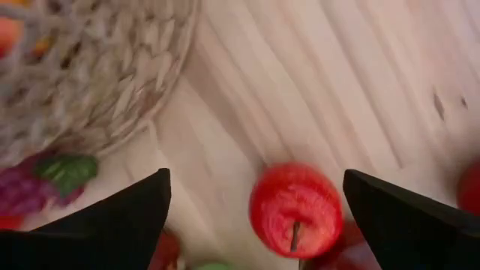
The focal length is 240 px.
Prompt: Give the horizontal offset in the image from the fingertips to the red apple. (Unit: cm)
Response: right: 3.4 cm

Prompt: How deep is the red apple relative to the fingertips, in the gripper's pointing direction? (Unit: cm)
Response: approximately 6.0 cm

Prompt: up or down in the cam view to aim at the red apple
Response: down

